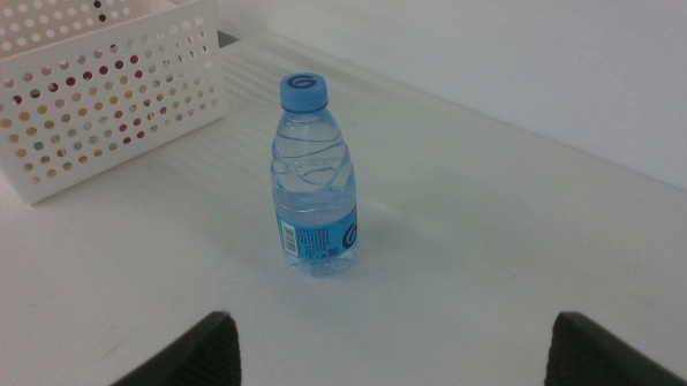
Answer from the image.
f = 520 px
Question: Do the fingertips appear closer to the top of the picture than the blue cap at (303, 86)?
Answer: No.

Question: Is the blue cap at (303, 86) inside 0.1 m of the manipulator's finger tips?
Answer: No.

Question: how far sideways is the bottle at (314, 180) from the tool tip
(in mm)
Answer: left by 47

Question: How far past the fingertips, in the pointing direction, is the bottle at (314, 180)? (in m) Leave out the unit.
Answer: 0.256

